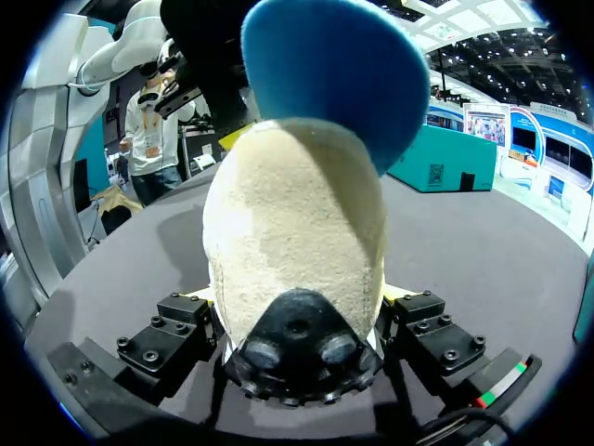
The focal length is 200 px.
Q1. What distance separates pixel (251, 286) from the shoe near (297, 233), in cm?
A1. A string stretched from pixel (251, 286) to the shoe near (297, 233) would measure 2.2 centimeters.

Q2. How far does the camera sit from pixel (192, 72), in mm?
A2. The range from the camera to pixel (192, 72) is 89 millimeters.

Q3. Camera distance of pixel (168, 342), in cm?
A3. Looking through the camera, pixel (168, 342) is about 4.5 centimeters away.

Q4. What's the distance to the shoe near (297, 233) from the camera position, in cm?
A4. In camera coordinates, the shoe near (297, 233) has a depth of 5.4 centimeters.

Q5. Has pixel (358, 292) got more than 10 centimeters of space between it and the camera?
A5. No

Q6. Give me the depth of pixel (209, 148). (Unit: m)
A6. In camera coordinates, pixel (209, 148) has a depth of 2.127 meters.

